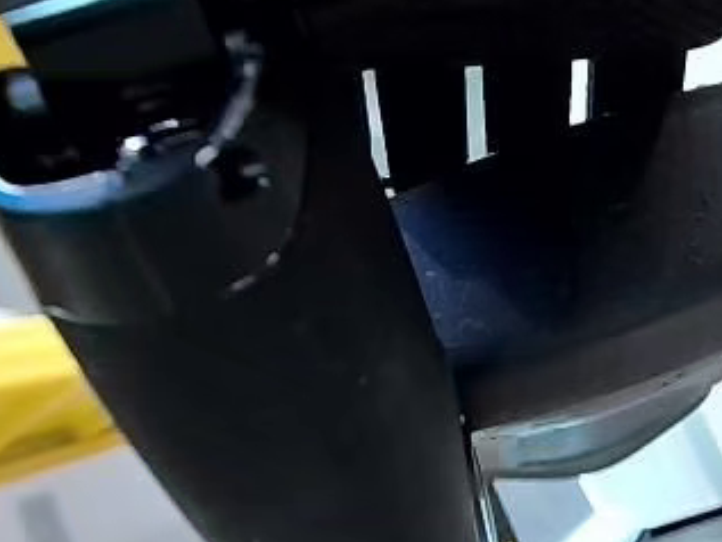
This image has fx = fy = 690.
Question: Can you tell how far the spot at pixel <322, 502> is from the camera? No need to be exact. Reply in plain English.
Answer: The spot at pixel <322, 502> sits about 3 inches away.

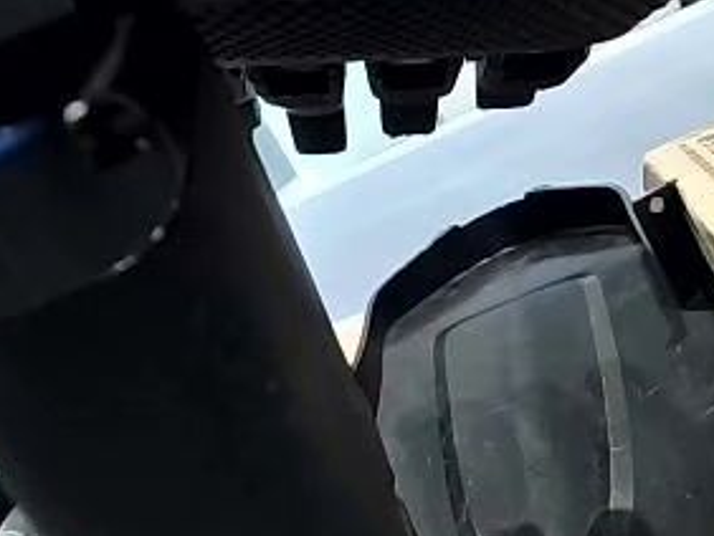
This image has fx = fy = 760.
Question: Can you tell how far the spot at pixel <431, 297> is from the camera? No need to be exact. Reply in plain English.
Answer: The spot at pixel <431, 297> sits about 16 inches away.

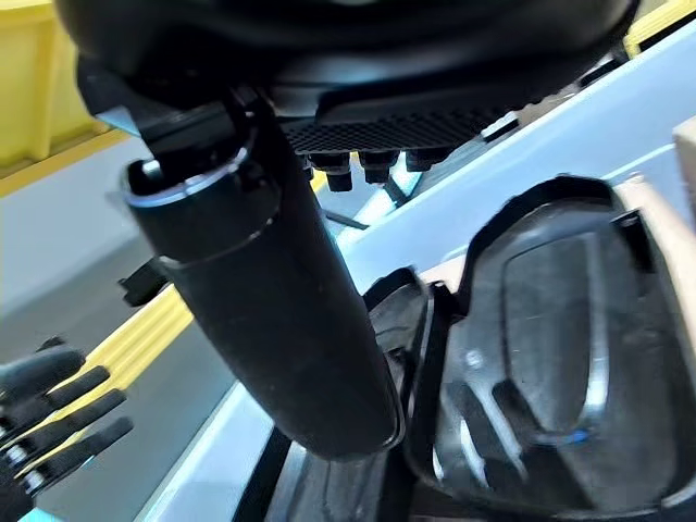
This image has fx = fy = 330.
Question: Can you tell how far the spot at pixel <52, 451> is from the camera? No need to be exact. Reply in plain English.
Answer: The spot at pixel <52, 451> sits about 11 inches away.

